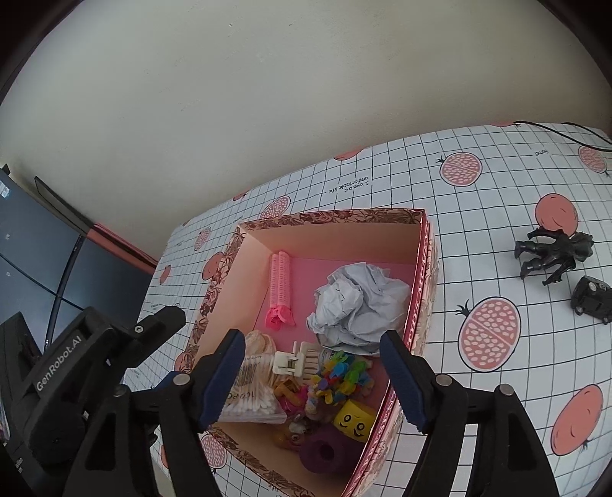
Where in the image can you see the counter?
(497, 214)

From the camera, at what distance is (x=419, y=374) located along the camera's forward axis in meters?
0.068
